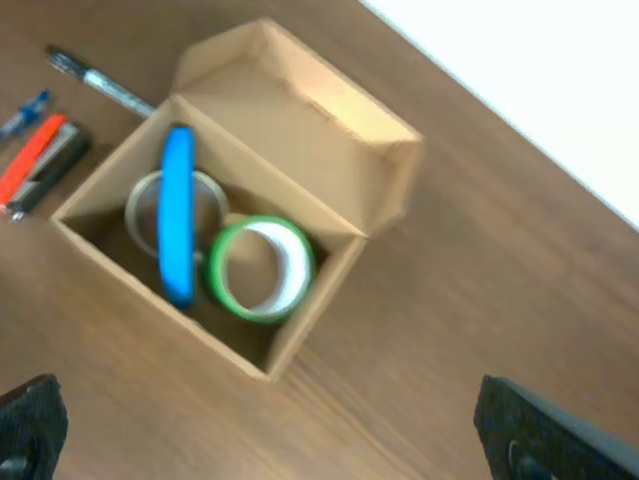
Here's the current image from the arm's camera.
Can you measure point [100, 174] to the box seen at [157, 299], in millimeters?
102 millimeters
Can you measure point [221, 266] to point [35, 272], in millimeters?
174 millimeters
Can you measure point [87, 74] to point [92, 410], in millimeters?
320 millimeters
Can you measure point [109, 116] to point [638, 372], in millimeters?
647 millimeters
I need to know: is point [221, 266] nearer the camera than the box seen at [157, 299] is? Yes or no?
No
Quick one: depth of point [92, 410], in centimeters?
35 centimeters
